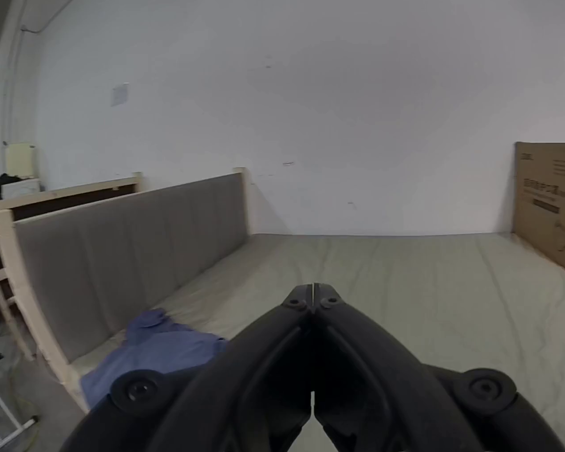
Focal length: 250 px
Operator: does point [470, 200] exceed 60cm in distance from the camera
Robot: Yes.
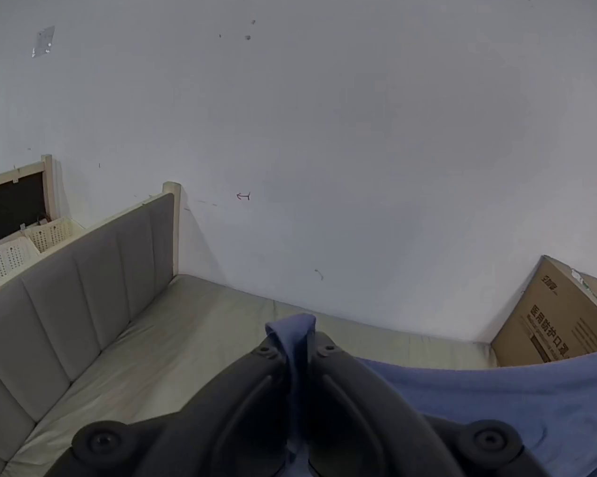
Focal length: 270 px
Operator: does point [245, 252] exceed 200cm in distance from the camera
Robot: No.
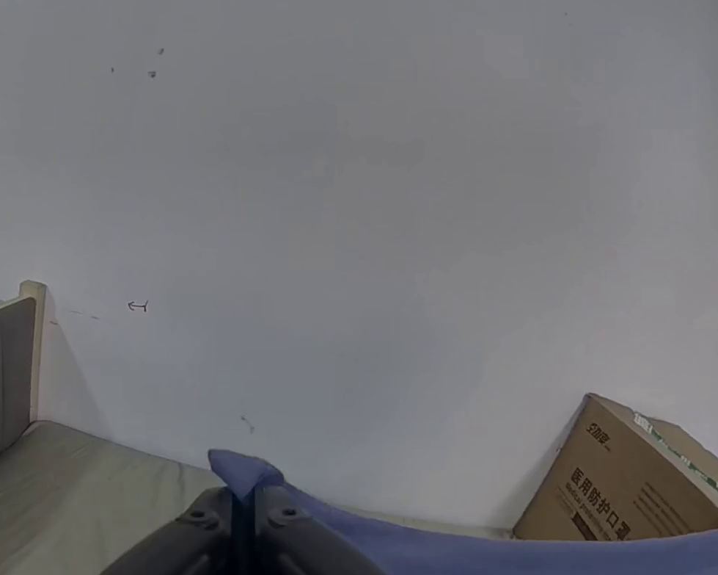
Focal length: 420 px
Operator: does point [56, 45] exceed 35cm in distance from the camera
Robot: Yes.
